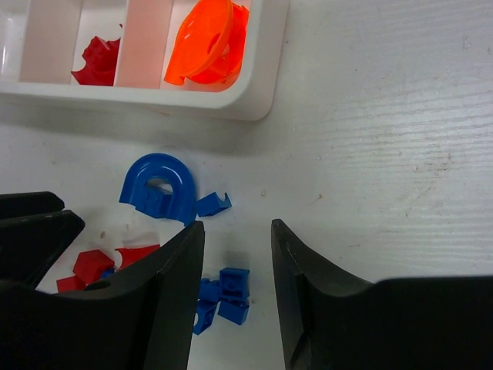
The white three-compartment tray at 45,34 lies ahead of the gripper tips, along the gripper axis, by 0.137 m.
Measured from the camera, the small blue brick at 233,311 is 0.177 m away.
Relative to the jaws, the side-to-side position of the small blue brick at 233,311 is 0.003 m left.
